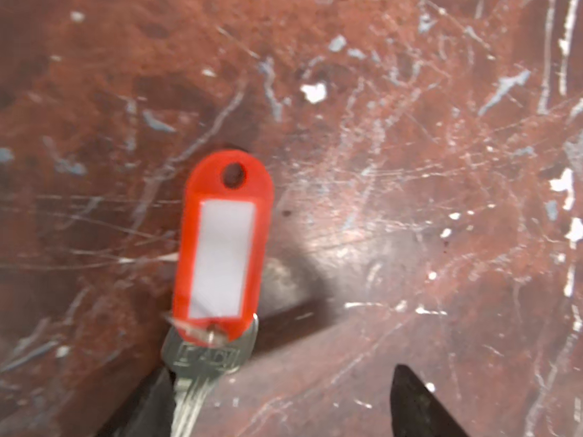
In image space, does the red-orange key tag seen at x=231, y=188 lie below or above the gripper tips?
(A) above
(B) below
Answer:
(A)
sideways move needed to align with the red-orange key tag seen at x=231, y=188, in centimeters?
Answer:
Left 1.1 centimeters
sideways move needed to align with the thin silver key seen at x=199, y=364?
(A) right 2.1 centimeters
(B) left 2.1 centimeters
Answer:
(B)
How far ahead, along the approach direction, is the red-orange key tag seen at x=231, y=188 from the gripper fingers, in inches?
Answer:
0.6 inches
